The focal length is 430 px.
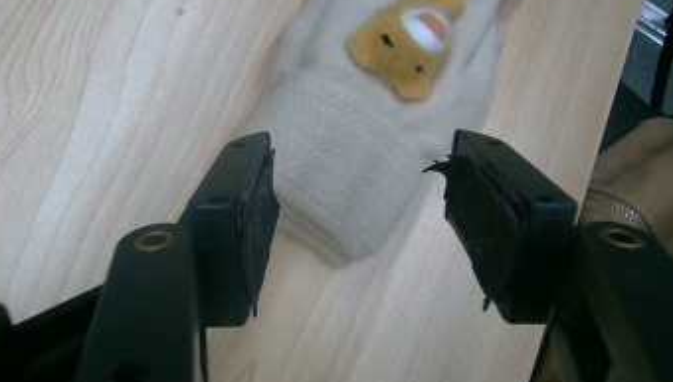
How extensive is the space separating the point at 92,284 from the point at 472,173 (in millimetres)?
165

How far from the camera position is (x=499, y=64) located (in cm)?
23.8

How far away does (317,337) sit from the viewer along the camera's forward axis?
197 mm

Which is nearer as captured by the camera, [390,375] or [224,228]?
[224,228]

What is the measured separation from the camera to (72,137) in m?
0.190

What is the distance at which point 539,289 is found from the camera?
81mm

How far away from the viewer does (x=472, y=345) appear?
0.210 meters

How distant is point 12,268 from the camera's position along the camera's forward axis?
0.178m

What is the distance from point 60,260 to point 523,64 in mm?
252

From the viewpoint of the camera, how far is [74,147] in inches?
7.48

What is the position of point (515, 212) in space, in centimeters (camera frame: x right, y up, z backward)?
(3.3, -0.4, -8.1)

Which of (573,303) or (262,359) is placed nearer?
(573,303)

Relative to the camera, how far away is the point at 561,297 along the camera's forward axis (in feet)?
0.259

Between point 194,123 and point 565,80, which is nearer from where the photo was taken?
point 194,123

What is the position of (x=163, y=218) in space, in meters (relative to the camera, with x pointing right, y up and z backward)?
(-0.078, -0.012, -0.192)

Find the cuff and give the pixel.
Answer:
(349, 175)

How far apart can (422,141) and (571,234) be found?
11.1 centimetres

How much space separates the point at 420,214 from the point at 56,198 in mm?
167
